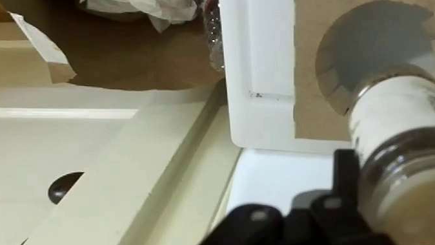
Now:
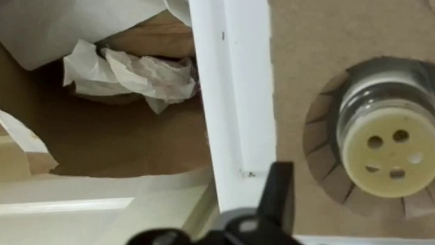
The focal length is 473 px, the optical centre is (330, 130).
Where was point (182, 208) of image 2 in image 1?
[183, 121]
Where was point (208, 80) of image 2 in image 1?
[227, 13]
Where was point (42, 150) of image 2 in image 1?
[63, 62]
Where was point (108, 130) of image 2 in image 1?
[115, 46]
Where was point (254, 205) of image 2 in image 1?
[260, 117]
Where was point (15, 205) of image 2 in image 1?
[11, 114]
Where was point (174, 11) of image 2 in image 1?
out of view
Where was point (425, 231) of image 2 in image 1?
hidden
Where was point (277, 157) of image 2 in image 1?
[292, 75]
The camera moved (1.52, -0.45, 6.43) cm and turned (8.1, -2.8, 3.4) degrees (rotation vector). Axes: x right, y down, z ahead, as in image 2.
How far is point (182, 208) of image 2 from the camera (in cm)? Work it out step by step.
Match in image 1: (183, 121)
Lens distortion: small
Without the rotation = (183, 121) rotated by (-8.1, 2.8, -3.4) degrees = (209, 196)
Parallax in x = 209 - 182 = 27 px
Pixels from centre = 209 - 330 = -121 px
Depth = (focal length * move right - pixels from centre * move ahead) / parallax = (473 * 1.52 - (-121) * 6.43) / 27 = (718.96 - (-778.03)) / 27 = 1496.99 / 27 = 55.4 cm
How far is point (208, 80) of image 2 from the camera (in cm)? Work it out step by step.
Match in image 1: (227, 13)
Lens distortion: small
Without the rotation = (227, 13) rotated by (-8.1, 2.8, -3.4) degrees = (249, 88)
Parallax in x = 249 - 208 = 41 px
Pixels from centre = 249 - 330 = -81 px
Depth = (focal length * move right - pixels from centre * move ahead) / parallax = (473 * 1.52 - (-81) * 6.43) / 41 = (718.96 - (-520.83)) / 41 = 1239.79 / 41 = 30.2 cm
